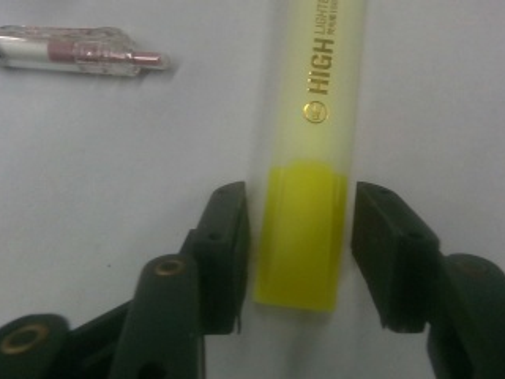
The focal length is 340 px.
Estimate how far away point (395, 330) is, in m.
0.075
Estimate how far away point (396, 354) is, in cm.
10.6
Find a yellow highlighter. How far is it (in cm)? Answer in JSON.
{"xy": [303, 210], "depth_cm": 9.9}
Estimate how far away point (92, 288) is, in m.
0.107
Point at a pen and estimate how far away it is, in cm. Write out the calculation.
Location: (92, 51)
Edges: (50, 69), (51, 28)
Apparent size = √((51 − 50)² + (69 − 28)²) = 41 px
Real size ≈ 1.4 cm
Depth = focal length × real size / apparent size = 340 × 1.4 / 41 = 11.6 cm
